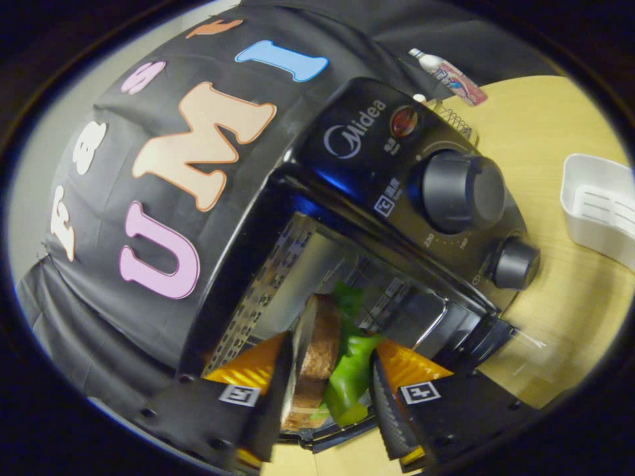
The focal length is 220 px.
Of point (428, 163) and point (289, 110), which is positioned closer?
point (428, 163)

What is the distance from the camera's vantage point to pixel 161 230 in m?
0.490

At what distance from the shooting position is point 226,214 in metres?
0.515

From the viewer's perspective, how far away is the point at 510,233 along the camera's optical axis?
0.085 m

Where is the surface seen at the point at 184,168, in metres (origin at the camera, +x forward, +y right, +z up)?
(0.463, -0.348, 0.209)

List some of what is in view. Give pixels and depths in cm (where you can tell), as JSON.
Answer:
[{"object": "white plastic basket", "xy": [600, 205]}, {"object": "large knob", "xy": [462, 192], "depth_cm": 5.6}, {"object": "smaller knob", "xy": [514, 263], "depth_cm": 7.9}, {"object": "wire rack", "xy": [392, 297]}, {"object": "small bottle", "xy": [448, 76]}]

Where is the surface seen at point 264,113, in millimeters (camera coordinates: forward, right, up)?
(466, -142, 373)

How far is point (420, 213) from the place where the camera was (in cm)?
7.0

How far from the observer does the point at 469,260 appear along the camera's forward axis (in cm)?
8.1

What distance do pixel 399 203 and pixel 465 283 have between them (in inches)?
2.41

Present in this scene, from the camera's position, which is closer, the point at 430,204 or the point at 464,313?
the point at 430,204

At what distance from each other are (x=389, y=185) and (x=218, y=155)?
539mm

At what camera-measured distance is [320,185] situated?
0.203 ft

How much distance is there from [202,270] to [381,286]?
0.508 m

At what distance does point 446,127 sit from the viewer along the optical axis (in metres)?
0.066

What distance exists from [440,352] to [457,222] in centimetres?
12.6

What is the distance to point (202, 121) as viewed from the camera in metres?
0.437

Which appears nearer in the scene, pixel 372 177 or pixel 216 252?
pixel 372 177
